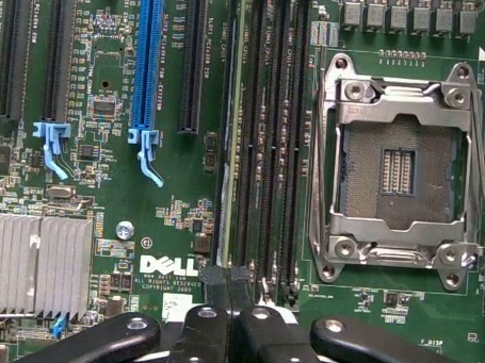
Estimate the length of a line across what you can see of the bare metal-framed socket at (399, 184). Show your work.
Real size ≈ 8.4 cm
Opposite edges: (395, 266), (406, 79)
Size in pixels = √((406 − 395)² + (266 − 79)²) = 187 px
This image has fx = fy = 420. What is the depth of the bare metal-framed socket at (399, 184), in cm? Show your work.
Depth = focal length × real size / size in pixels = 420 × 8.4 / 187 = 18.9 cm
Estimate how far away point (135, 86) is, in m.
0.187
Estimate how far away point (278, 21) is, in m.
0.191
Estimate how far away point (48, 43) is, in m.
0.194
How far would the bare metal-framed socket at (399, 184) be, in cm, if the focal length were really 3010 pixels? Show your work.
Depth = focal length × real size / size in pixels = 3010 × 8.4 / 187 = 135.2 cm
